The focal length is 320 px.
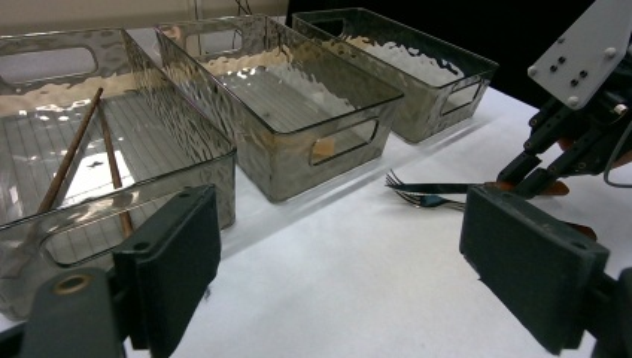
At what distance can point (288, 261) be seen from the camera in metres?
0.249

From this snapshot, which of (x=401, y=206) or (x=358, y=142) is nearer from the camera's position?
(x=401, y=206)

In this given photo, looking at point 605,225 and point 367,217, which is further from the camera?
point 605,225

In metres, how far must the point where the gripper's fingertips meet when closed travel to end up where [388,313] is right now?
0.149

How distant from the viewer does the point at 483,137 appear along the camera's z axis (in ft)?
1.410

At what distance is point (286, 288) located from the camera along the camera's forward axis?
0.761 ft

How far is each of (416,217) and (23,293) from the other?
286mm

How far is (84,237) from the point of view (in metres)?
0.236

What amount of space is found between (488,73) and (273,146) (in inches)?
12.62

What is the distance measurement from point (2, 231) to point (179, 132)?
0.573ft

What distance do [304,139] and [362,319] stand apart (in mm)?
140

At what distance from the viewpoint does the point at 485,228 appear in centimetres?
8.7

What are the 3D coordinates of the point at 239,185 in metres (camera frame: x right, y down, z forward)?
(-0.072, 0.006, 0.304)

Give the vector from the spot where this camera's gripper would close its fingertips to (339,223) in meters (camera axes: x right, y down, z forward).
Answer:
(0.011, 0.031, 0.172)

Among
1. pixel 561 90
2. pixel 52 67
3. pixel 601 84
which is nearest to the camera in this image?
pixel 601 84

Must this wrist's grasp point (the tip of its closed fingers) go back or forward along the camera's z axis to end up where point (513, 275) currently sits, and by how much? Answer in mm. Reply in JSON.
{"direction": "back", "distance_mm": 36}

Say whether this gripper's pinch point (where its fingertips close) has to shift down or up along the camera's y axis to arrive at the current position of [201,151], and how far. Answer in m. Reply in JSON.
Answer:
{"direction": "up", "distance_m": 0.031}

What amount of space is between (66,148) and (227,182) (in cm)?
19.4

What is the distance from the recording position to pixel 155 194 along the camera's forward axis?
0.641 ft

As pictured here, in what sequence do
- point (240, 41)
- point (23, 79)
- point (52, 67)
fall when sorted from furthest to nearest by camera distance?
1. point (240, 41)
2. point (52, 67)
3. point (23, 79)

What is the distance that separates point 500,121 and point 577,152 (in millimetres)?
220

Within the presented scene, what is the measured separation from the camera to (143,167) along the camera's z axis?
0.987ft

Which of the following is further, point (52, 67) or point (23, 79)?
point (52, 67)

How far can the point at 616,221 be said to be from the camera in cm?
33.5

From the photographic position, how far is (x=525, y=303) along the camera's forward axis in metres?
0.074

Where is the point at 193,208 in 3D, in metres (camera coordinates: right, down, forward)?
(-0.031, 0.007, 0.082)

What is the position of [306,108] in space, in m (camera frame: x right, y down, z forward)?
(-0.013, -0.093, 0.423)
